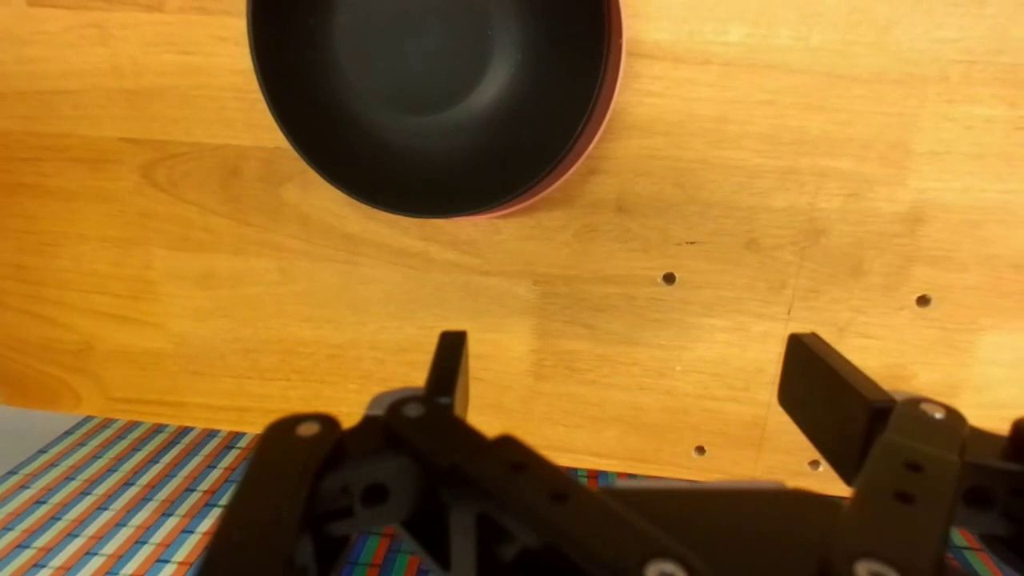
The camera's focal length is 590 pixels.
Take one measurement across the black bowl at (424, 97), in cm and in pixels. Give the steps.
Physical span ≈ 17.4 cm
Edges: (269, 109), (610, 109)
Span in the image = 610 - 269 = 341 px
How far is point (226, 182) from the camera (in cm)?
39.5
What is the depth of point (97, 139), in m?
0.393
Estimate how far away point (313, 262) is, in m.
0.408
